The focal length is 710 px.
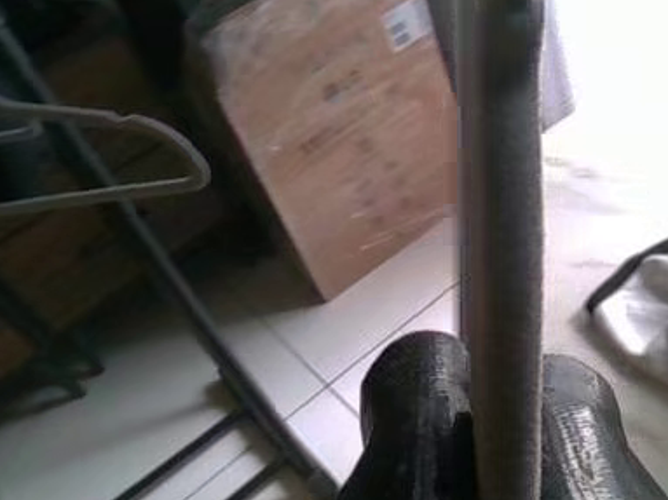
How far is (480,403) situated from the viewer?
0.059m

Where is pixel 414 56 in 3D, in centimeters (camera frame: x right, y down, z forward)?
(13.4, -31.7, 118.0)

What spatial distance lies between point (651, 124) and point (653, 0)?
1.405 feet

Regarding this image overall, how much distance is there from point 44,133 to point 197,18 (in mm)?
501

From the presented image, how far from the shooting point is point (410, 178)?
1.265 metres

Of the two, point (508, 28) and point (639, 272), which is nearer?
point (508, 28)

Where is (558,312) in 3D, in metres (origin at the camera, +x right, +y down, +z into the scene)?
(0.172, 0.048, 0.524)

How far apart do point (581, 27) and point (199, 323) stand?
2.526 feet

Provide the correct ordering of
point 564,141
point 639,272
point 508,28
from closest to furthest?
point 508,28 → point 639,272 → point 564,141

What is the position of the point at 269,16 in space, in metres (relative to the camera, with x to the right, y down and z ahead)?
(-0.088, -0.328, 1.041)

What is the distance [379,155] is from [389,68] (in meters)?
0.143

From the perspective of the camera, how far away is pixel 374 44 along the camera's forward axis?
3.728ft

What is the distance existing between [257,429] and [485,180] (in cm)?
109.6

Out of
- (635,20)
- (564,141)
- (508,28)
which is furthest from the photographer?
(635,20)

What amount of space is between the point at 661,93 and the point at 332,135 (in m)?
0.576

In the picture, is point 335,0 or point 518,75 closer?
point 518,75

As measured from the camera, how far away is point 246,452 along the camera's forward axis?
1079 mm

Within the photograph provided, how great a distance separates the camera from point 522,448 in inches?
2.28

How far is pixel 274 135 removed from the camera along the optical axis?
1.109 metres

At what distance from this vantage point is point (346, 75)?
113.1cm

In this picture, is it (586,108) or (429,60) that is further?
(429,60)

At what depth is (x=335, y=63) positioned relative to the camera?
111.6 cm

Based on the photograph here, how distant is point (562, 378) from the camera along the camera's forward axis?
7.7cm
